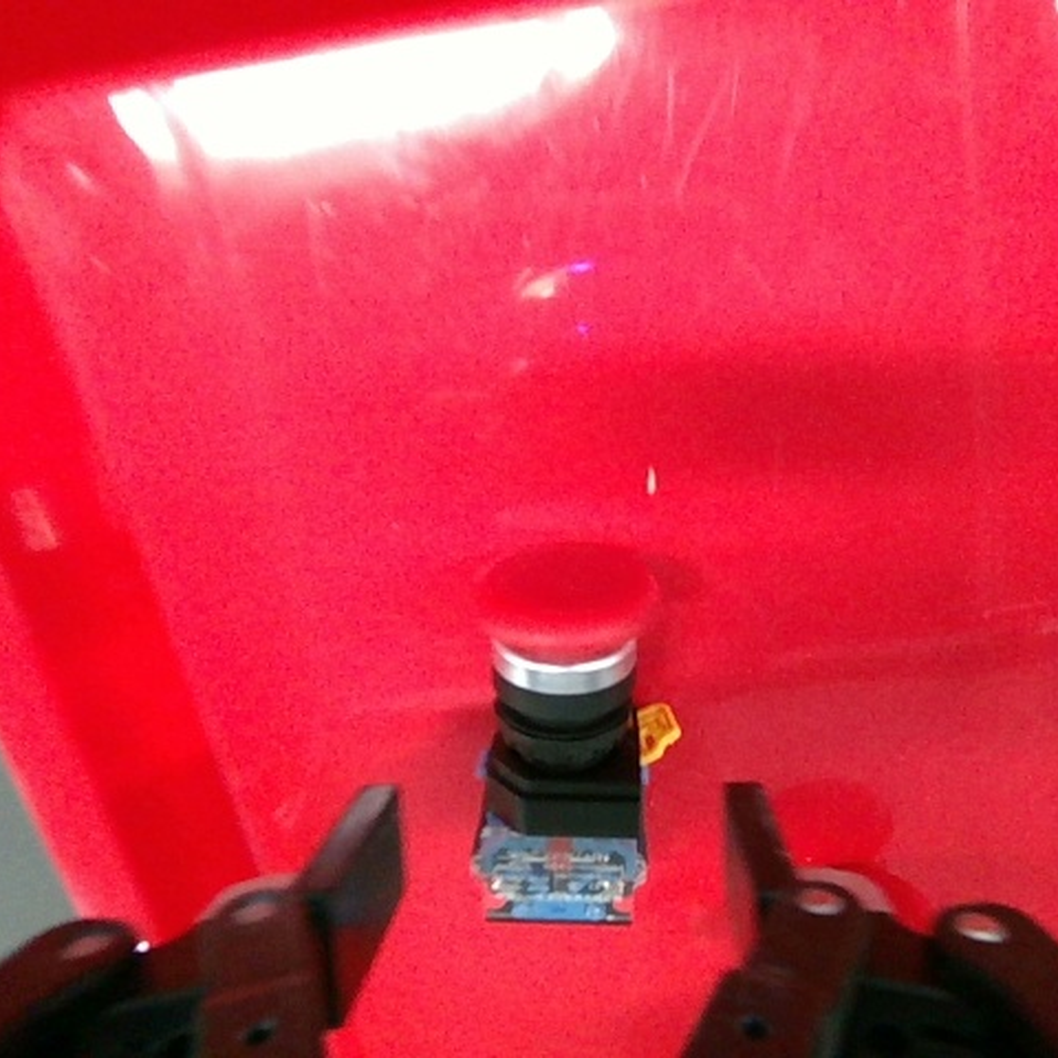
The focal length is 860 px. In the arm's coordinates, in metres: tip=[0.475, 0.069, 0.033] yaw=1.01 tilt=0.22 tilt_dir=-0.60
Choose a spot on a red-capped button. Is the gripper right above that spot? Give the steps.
Red-capped button: pixel (560, 715)
Spot straight below the gripper: (566, 833)
Offset right in the image ≈ 0.000 m
Offset up in the image ≈ 0.027 m
Image right, in the arm's axes = (cos(yaw), sin(yaw)) = (cos(1.01), sin(1.01)) = (0.532, 0.847)
Image up, in the arm's axes = (-sin(yaw), cos(yaw)) = (-0.847, 0.532)
Move = offset right × image right + offset up × image up = 0.000 × (0.532, 0.847) + 0.027 × (-0.847, 0.532) = (-0.023, 0.014) m
Goal = tip + move = (0.475, 0.069) + (-0.023, 0.014) = (0.452, 0.083) m
Distance to move = √((-0.023)² + 0.014²) = 0.027 m
Lined up (within 0.02 m)? 0.027 ≥ 0.02, so no
